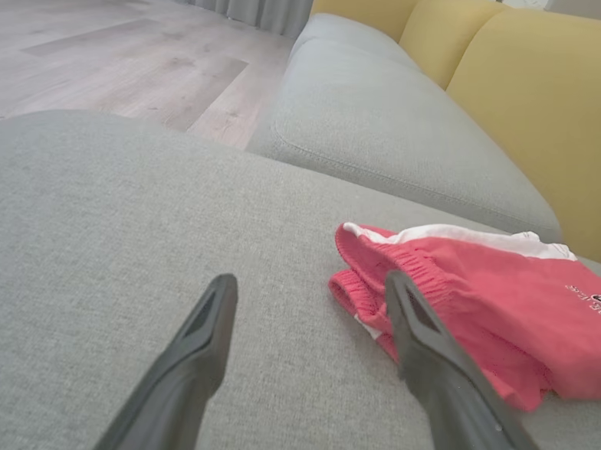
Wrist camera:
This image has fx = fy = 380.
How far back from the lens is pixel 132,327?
Approximately 187mm.
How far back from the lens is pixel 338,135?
Approximately 600mm.
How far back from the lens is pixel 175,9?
Approximately 2934mm.
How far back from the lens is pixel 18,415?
Approximately 143mm.
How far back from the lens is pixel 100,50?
Approximately 1671mm.
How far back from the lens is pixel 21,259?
Approximately 206mm.
